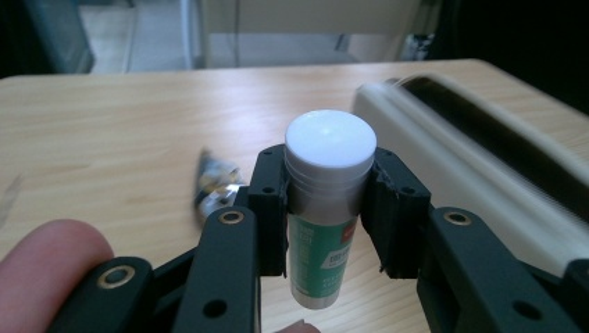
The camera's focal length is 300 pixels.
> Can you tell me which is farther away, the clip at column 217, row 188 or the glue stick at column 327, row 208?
The clip.
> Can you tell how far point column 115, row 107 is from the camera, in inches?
13.6in.
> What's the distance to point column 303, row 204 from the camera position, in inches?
3.5in.
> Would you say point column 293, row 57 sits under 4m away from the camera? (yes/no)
Yes.
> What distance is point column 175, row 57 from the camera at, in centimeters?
180.7cm.
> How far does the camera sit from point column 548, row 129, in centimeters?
42.9cm.
